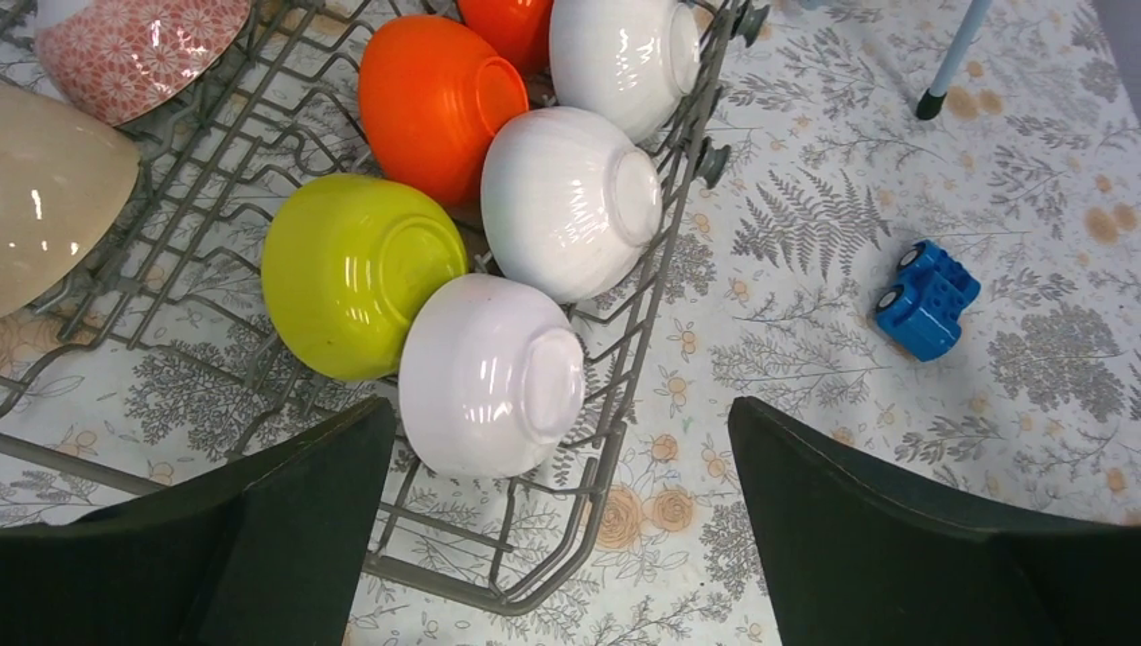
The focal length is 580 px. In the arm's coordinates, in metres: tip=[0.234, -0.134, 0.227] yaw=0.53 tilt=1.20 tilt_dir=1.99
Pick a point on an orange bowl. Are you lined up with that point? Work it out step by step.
Orange bowl: pixel (442, 90)
Going straight down, the gripper lands at: (494, 451)
Error right in the image ≈ -0.038 m
Error up in the image ≈ 0.186 m
Image right, in the arm's axes = (cos(yaw), sin(yaw)) = (cos(0.53), sin(0.53)) = (0.863, 0.506)
Image up, in the arm's axes = (-sin(yaw), cos(yaw)) = (-0.506, 0.863)
Move = error right * image right + error up * image up = -0.038 * (0.863, 0.506) + 0.186 * (-0.506, 0.863) = (-0.127, 0.141) m
Goal = tip + move = (0.234, -0.134) + (-0.127, 0.141) = (0.107, 0.007) m
Distance to move = sqrt((-0.127)^2 + 0.141^2) = 0.190 m
Lined up (within 0.02 m)? 0.190 >= 0.02, so no
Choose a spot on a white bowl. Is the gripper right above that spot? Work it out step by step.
White bowl: pixel (572, 189)
Going straight down, the gripper lands at: (494, 451)
Error right in the image ≈ 0.032 m
Error up in the image ≈ 0.133 m
Image right, in the arm's axes = (cos(yaw), sin(yaw)) = (cos(0.53), sin(0.53)) = (0.863, 0.506)
Image up, in the arm's axes = (-sin(yaw), cos(yaw)) = (-0.506, 0.863)
Move = error right * image right + error up * image up = 0.032 * (0.863, 0.506) + 0.133 * (-0.506, 0.863) = (-0.040, 0.131) m
Goal = tip + move = (0.234, -0.134) + (-0.040, 0.131) = (0.194, -0.003) m
Distance to move = sqrt((-0.040)^2 + 0.131^2) = 0.137 m
Lined up (within 0.02 m)? 0.137 >= 0.02, so no
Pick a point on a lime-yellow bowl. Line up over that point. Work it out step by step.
Lime-yellow bowl: pixel (362, 255)
Going straight down, the gripper lands at: (494, 451)
Error right in the image ≈ -0.067 m
Error up in the image ≈ 0.087 m
Image right, in the arm's axes = (cos(yaw), sin(yaw)) = (cos(0.53), sin(0.53)) = (0.863, 0.506)
Image up, in the arm's axes = (-sin(yaw), cos(yaw)) = (-0.506, 0.863)
Move = error right * image right + error up * image up = -0.067 * (0.863, 0.506) + 0.087 * (-0.506, 0.863) = (-0.102, 0.041) m
Goal = tip + move = (0.234, -0.134) + (-0.102, 0.041) = (0.132, -0.093) m
Distance to move = sqrt((-0.102)^2 + 0.041^2) = 0.110 m
Lined up before moving (within 0.02 m)? 0.110 >= 0.02, so no
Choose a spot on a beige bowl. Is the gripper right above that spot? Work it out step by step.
Beige bowl: pixel (69, 160)
Going straight down, the gripper lands at: (494, 451)
Error right in the image ≈ -0.200 m
Error up in the image ≈ 0.124 m
Image right, in the arm's axes = (cos(yaw), sin(yaw)) = (cos(0.53), sin(0.53)) = (0.863, 0.506)
Image up, in the arm's axes = (-sin(yaw), cos(yaw)) = (-0.506, 0.863)
Move = error right * image right + error up * image up = -0.200 * (0.863, 0.506) + 0.124 * (-0.506, 0.863) = (-0.235, 0.006) m
Goal = tip + move = (0.234, -0.134) + (-0.235, 0.006) = (-0.001, -0.128) m
Distance to move = sqrt((-0.235)^2 + 0.006^2) = 0.235 m
Lined up (within 0.02 m)? 0.235 >= 0.02, so no
